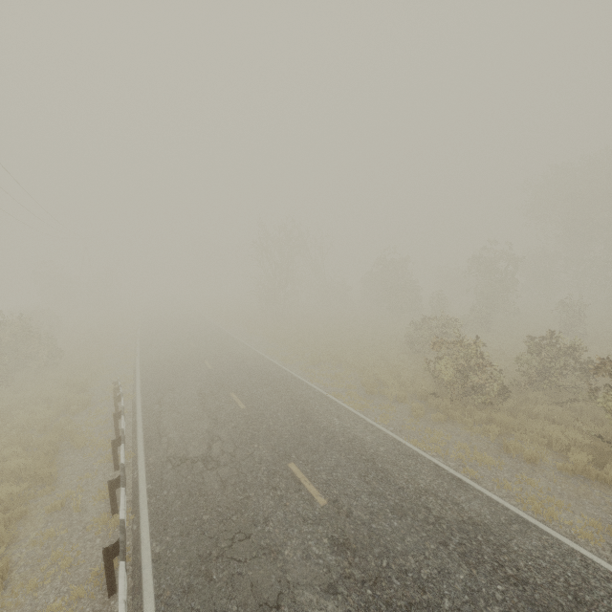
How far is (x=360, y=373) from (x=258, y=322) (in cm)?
1875

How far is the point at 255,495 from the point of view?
742 cm

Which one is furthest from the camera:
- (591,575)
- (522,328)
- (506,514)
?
(522,328)

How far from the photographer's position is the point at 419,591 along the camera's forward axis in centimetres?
511

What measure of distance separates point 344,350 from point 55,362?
17707 mm

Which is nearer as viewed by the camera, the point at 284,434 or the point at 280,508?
the point at 280,508

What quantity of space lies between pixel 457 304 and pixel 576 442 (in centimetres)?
3444

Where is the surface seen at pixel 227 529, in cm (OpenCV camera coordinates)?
(-168, 476, 652)

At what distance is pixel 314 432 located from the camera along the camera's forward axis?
10172mm

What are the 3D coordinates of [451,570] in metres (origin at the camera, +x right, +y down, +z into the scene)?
(2.60, 4.71, 5.45)

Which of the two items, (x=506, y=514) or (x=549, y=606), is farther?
(x=506, y=514)

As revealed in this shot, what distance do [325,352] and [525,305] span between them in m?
31.5

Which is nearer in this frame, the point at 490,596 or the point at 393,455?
the point at 490,596

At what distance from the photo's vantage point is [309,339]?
76.5ft

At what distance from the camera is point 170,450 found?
9523mm

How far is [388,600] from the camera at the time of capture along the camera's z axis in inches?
197

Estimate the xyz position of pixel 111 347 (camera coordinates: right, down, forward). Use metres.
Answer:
(-14.43, 3.08, 22.69)

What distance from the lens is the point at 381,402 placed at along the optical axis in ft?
42.3

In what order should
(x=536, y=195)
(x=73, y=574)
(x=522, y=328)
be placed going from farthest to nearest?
(x=536, y=195) → (x=522, y=328) → (x=73, y=574)

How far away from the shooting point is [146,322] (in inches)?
1358

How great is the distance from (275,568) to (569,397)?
43.5 feet
